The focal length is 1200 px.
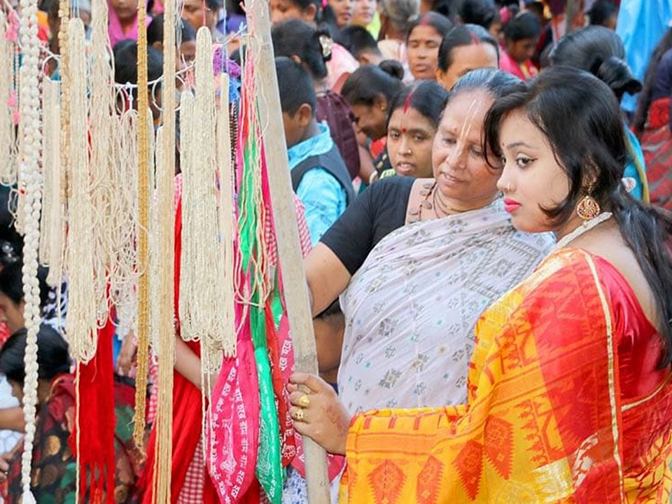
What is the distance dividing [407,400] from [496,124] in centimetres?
62

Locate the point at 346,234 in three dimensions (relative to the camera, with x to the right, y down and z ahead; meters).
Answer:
(0.02, -0.04, 2.62)

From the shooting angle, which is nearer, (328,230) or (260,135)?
(260,135)

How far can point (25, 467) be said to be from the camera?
217 centimetres

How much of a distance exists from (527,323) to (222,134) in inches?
24.9

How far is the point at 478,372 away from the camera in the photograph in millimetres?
2148

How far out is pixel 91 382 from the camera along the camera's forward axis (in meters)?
2.46

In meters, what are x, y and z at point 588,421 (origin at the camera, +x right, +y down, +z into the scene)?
(0.43, 0.29, 2.07)

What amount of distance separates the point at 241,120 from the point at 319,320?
714 millimetres

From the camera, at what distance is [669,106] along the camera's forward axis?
542 centimetres

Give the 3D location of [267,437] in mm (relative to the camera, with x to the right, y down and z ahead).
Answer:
(-144, 393, 2535)

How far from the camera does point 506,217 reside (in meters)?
2.53

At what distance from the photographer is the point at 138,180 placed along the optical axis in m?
2.09

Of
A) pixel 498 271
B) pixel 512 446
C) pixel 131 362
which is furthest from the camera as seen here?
pixel 131 362

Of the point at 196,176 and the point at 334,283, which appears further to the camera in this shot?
the point at 334,283

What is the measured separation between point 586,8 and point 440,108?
15.7 ft

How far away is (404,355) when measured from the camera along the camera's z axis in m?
2.53

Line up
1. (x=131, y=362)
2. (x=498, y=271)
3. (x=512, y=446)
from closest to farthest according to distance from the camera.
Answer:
(x=512, y=446), (x=498, y=271), (x=131, y=362)

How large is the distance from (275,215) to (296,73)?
1.58 metres

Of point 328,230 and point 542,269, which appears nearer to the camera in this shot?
point 542,269

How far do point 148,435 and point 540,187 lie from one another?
163 centimetres

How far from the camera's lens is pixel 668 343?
2105 mm

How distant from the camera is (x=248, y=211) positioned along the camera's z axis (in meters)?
2.28
